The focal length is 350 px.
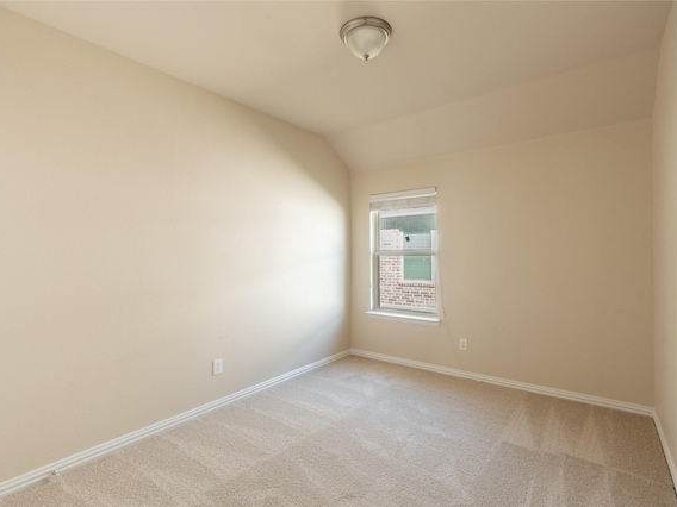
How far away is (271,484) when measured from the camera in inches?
75.8

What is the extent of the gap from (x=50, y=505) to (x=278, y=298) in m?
2.03

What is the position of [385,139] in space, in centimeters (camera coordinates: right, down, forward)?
(52, -124, 374)

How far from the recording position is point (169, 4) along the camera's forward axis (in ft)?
6.25

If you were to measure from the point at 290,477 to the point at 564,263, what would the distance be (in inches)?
108

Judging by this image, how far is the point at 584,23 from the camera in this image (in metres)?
1.99

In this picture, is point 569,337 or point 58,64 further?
point 569,337

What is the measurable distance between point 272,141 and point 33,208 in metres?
1.96

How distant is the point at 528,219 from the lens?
3.16m

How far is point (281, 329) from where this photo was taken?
3.46m

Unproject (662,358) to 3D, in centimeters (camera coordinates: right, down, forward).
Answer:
(222, 72, 230)

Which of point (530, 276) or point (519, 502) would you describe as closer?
point (519, 502)

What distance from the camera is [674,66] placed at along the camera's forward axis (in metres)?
1.85

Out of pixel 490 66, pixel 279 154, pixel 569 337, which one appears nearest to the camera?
pixel 490 66

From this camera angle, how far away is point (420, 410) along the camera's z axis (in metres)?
2.80

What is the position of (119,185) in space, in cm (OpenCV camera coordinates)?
(-147, -46, 239)

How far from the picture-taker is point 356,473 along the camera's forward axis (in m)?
2.01

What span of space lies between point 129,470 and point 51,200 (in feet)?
5.46

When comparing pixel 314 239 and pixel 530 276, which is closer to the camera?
pixel 530 276

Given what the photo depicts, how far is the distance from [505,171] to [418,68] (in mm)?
1405

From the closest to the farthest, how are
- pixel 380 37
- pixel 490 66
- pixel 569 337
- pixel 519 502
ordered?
pixel 519 502 → pixel 380 37 → pixel 490 66 → pixel 569 337

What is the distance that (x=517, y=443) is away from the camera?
227 centimetres

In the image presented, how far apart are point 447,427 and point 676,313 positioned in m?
1.57
